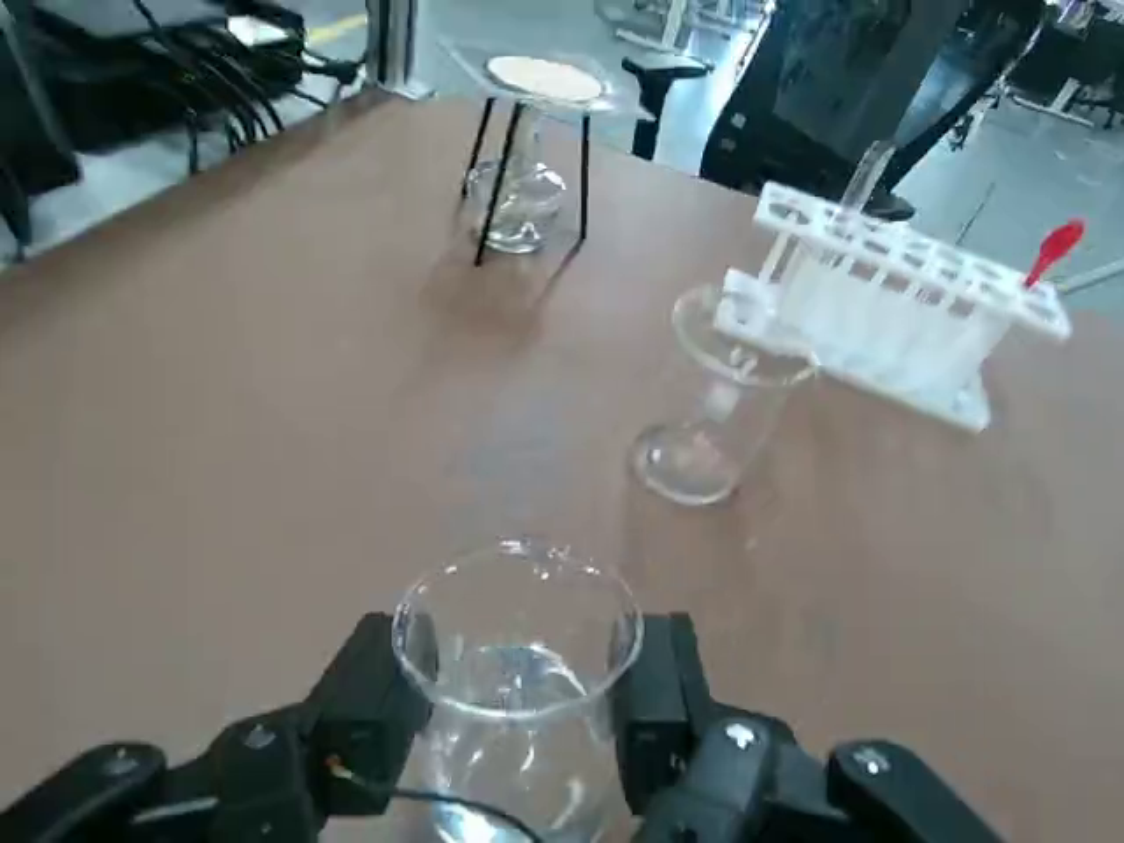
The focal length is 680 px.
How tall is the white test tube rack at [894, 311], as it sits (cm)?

9.9 centimeters

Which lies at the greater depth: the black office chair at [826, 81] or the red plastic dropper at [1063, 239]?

the black office chair

